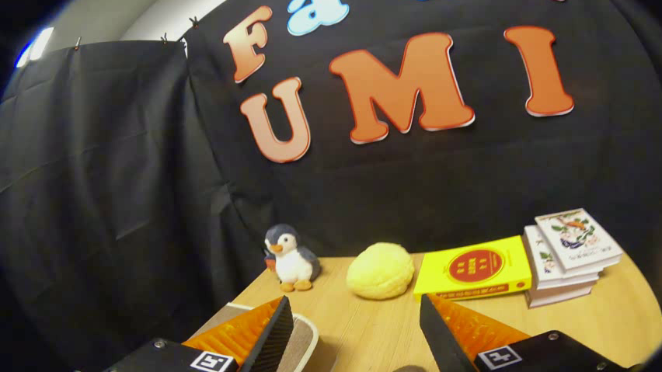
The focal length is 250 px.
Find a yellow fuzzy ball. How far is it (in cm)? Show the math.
Position in the image: (381, 269)
Endpoints: (347, 271), (413, 271)
Apparent size = 413 - 347 = 66 px
True size ≈ 15.6 cm
Distance from the camera = focal length · true size / apparent size = 250 · 15.6 / 66 = 59.1 cm
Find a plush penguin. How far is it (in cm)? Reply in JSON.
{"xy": [297, 264], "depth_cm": 69.3}
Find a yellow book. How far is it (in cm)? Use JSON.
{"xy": [484, 269], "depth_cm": 47.4}
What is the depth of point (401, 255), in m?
0.57
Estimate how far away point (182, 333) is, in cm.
67.7
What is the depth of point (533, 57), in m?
0.45
